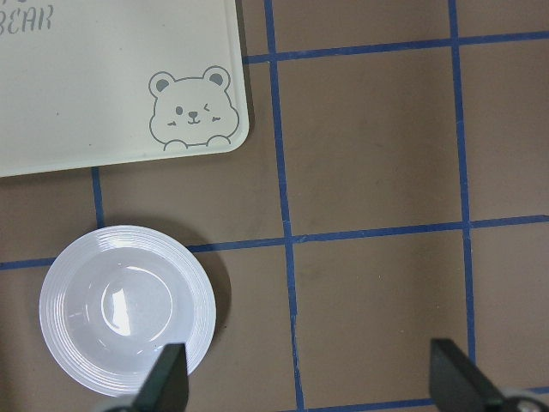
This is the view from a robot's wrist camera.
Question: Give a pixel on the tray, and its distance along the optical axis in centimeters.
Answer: column 102, row 86, 51.4 centimeters

